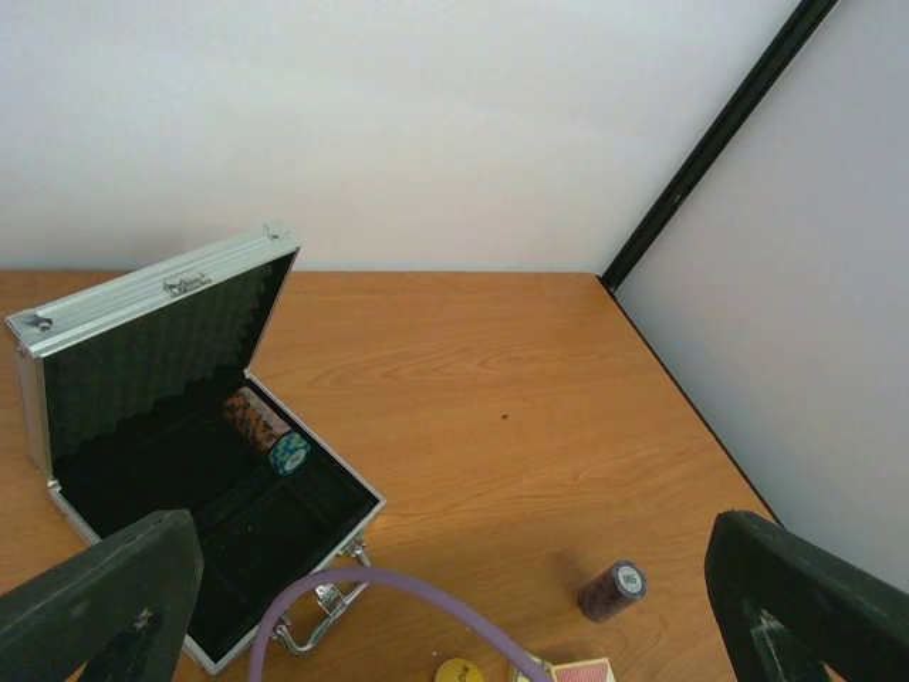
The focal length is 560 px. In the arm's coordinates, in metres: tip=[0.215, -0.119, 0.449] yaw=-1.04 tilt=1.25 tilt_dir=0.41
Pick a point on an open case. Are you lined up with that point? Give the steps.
Open case: at (142, 371)
Where the gripper would land if lowered vertically: below the picture
Gap right in the picture ≈ -0.153 m
Gap up in the picture ≈ 0.259 m
Picture right, in the arm's axes = (cos(yaw), sin(yaw)) = (cos(-1.04), sin(-1.04)) = (0.506, -0.862)
Picture up, in the arm's axes = (-sin(yaw), cos(yaw)) = (0.862, 0.506)
Move = gap right * picture right + gap up * picture up = -0.153 * (0.506, -0.862) + 0.259 * (0.862, 0.506) = (0.146, 0.263) m
Target = tip + move = (0.215, -0.119) + (0.146, 0.263) = (0.361, 0.144) m
Distance to move = sqrt(0.146^2 + 0.263^2) = 0.301 m
Lined up (within 0.02 m)? 0.301 >= 0.02, so no
